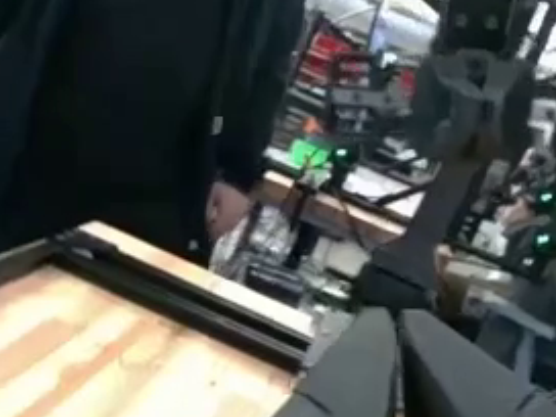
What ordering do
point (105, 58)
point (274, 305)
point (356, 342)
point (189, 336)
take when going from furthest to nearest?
point (105, 58)
point (274, 305)
point (189, 336)
point (356, 342)

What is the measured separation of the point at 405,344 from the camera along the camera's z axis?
0.294ft

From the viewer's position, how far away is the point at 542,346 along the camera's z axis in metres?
1.852

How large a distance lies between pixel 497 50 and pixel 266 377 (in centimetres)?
42.7

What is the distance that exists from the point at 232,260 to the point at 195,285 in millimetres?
2060

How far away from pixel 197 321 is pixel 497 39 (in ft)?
1.539

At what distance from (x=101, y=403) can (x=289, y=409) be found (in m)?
0.523

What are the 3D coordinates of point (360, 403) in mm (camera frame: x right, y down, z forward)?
(9, 21, 70)

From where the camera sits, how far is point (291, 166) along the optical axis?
80.44 inches

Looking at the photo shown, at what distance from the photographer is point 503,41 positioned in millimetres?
418

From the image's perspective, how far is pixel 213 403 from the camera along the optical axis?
0.617 metres

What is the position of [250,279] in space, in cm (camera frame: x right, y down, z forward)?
(-11.2, 30.5, 287.7)

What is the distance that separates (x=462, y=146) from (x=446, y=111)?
0.026 metres

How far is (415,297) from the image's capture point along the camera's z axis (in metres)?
0.669

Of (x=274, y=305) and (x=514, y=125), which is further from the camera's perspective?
(x=274, y=305)

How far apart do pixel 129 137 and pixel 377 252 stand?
487 millimetres

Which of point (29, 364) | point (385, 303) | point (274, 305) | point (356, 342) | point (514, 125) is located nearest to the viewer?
point (356, 342)

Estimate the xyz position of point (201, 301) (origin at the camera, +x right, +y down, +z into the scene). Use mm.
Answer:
(-89, 111, 797)

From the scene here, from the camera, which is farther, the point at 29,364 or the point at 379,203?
the point at 379,203

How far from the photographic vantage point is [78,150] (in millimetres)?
1015

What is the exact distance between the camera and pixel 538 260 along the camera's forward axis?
184.7cm

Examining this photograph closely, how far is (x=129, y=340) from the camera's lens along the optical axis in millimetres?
670

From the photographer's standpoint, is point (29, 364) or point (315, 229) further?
point (315, 229)
